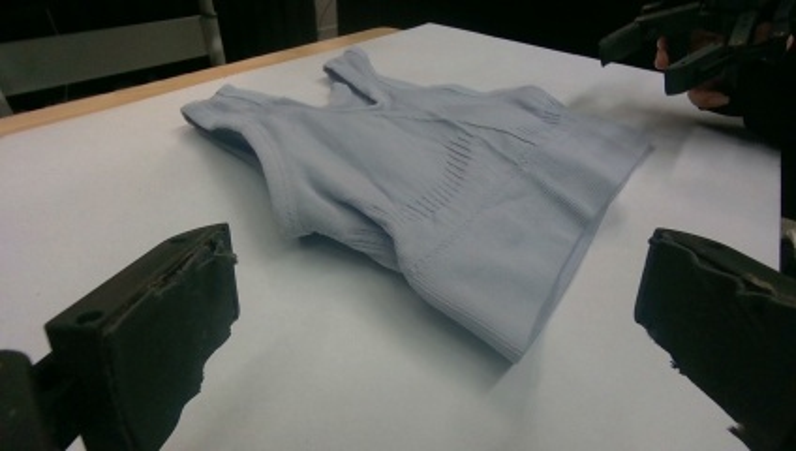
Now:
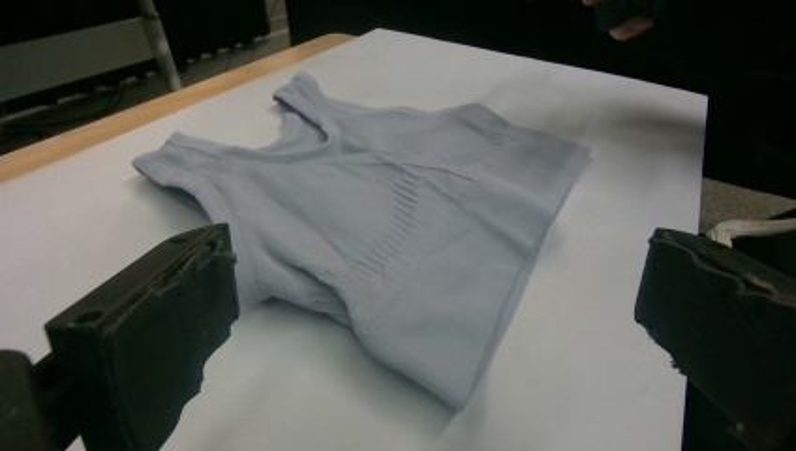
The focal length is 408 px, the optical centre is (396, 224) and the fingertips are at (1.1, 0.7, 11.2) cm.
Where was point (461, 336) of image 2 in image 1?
[517, 290]
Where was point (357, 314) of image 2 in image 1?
[405, 251]
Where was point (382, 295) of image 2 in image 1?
[432, 237]
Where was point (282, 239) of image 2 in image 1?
[328, 174]
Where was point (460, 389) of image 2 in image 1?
[518, 338]
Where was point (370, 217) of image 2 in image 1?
[421, 166]
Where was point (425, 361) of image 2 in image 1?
[478, 305]
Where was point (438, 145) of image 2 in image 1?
[490, 117]
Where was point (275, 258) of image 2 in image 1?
[319, 191]
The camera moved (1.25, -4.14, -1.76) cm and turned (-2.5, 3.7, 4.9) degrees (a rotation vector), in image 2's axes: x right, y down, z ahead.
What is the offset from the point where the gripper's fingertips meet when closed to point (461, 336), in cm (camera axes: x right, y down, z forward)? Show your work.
Same point in image 1: (517, 290)
Lens distortion: small
Corrected for the turn = (517, 290) rotated by (2.5, -3.7, -4.9) degrees = (493, 262)
Disparity in y = 262 − 336 = -74 px
Pixels from centre = 262 − 224 = 38 px
Depth = (focal length × move down − pixels from centre × move ahead) ÷ disparity = (408 × (-4.14) − 38 × (-1.76)) ÷ (-74) = (-1689.12 − (-66.88)) ÷ (-74) = -1622.24 ÷ (-74) = 21.9 cm
Right of the camera = (x − centre x) × depth ÷ focal length = (461 − 396) × 21.9 ÷ 408 = 3.5 cm
Down from the camera = (y − centre y) × depth ÷ focal length = (336 − 224) × 21.9 ÷ 408 = 6.0 cm
From the fingertips = (right, down, depth) − fingertips = (3.5, 6.0, 21.9) − (1.1, 0.7, 11.2) = (2.4, 5.3, 10.7) cm
If I closed now, would that point be between the fingertips? no
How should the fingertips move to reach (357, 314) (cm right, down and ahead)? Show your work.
Same point in image 1: (405, 251)
Lens distortion: small
Corrected for the turn = (405, 251) rotated by (2.5, -3.7, -4.9) degrees = (380, 233)
Disparity in y = 233 − 314 = -81 px
Pixels from centre = 233 − 224 = 9 px
Depth = (focal length × move down − pixels from centre × move ahead) ÷ disparity = (408 × (-4.14) − 9 × (-1.76)) ÷ (-81) = (-1689.12 − (-15.84)) ÷ (-81) = -1673.28 ÷ (-81) = 20.7 cm
Right of the camera = (x − centre x) × depth ÷ focal length = (357 − 396) × 20.7 ÷ 408 = -2.0 cm
Down from the camera = (y − centre y) × depth ÷ focal length = (314 − 224) × 20.7 ÷ 408 = 4.6 cm
From the fingertips = (right, down, depth) − fingertips = (-2.0, 4.6, 20.7) − (1.1, 0.7, 11.2) = (-3.1, 3.9, 9.5) cm
If I closed now, would that point be between the fingertips? no
